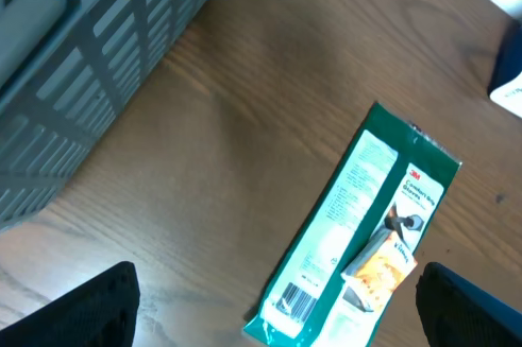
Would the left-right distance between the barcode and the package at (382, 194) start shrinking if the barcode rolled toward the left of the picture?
no
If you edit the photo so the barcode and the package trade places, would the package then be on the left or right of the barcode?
left
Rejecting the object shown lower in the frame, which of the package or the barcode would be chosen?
the package
